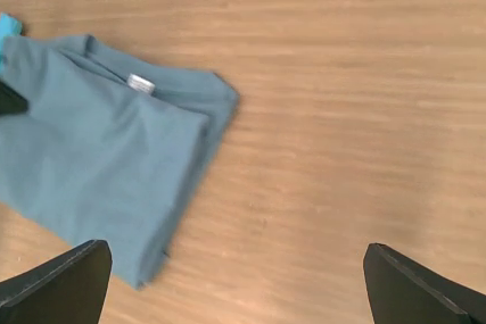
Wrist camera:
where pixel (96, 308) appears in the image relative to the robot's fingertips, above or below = Below
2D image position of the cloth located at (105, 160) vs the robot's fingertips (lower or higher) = Higher
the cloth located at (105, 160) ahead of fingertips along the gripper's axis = 26.2 cm
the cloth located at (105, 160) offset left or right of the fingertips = Left: 14.8 cm
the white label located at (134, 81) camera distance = 50.7 cm
